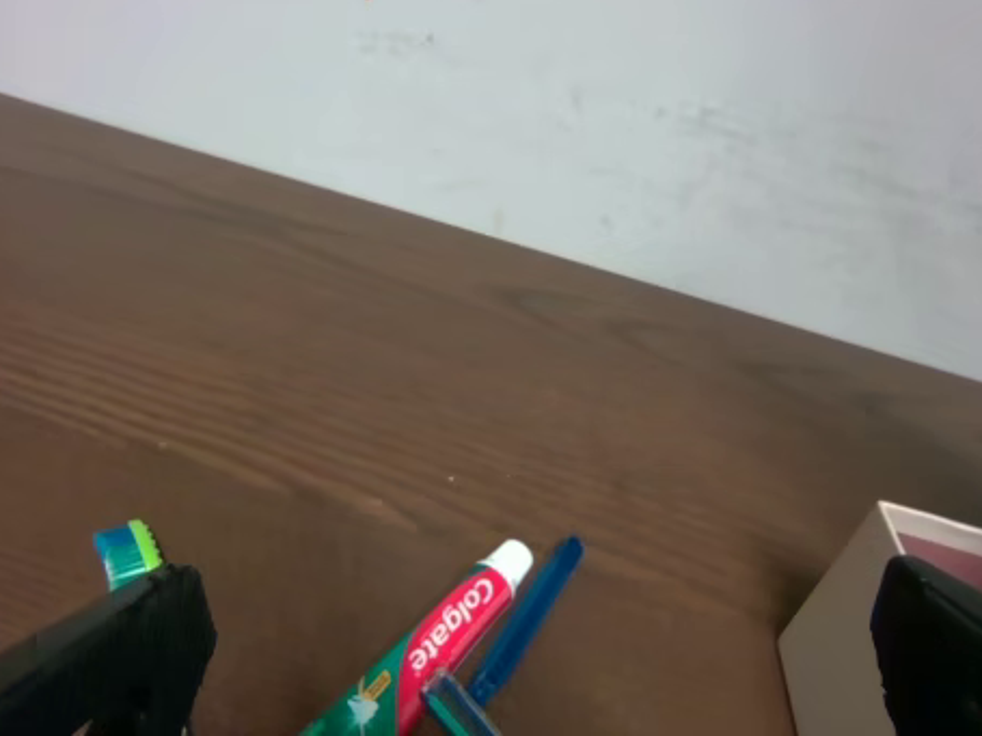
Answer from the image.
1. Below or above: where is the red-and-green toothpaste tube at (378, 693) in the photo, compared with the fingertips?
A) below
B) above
A)
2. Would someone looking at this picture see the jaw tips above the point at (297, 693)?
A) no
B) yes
B)
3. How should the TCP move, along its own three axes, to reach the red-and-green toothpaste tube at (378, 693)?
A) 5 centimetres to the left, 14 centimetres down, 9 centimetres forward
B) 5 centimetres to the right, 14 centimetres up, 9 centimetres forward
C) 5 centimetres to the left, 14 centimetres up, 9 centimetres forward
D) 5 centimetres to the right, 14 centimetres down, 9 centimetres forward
A)
